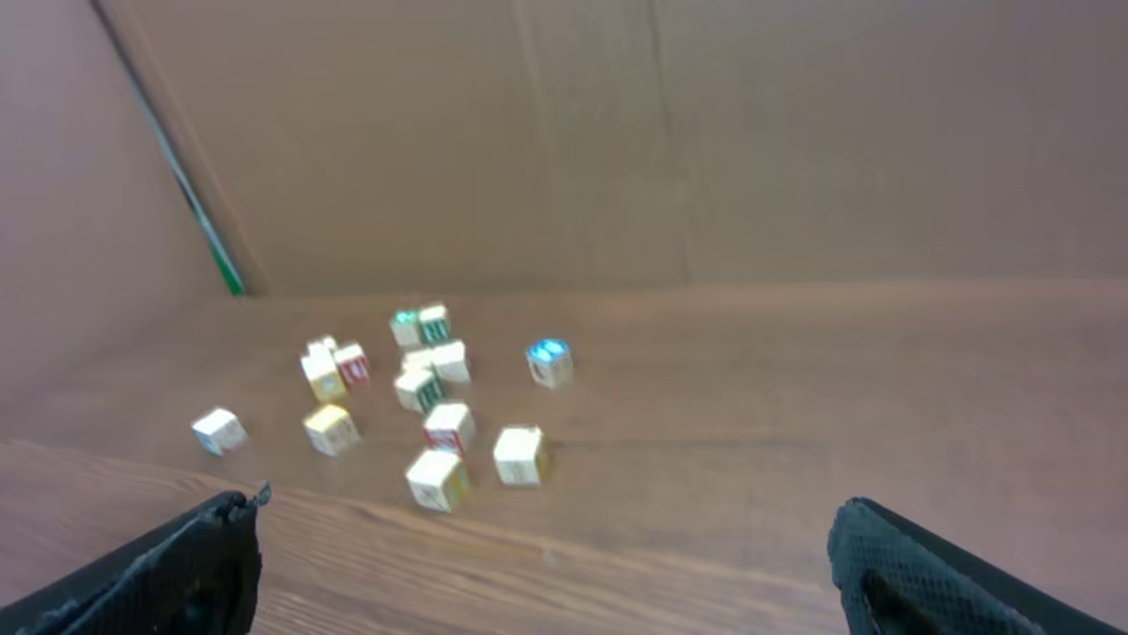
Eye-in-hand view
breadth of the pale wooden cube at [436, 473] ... 4.4cm
